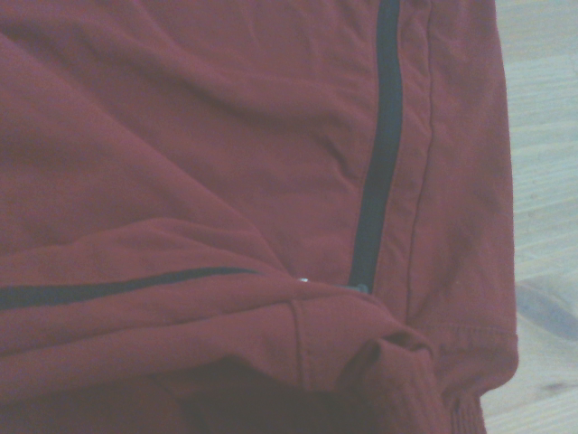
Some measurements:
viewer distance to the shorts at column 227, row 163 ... 191 millimetres
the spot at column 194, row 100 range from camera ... 190 millimetres
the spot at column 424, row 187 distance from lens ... 203 millimetres
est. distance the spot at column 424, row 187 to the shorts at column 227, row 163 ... 73 millimetres
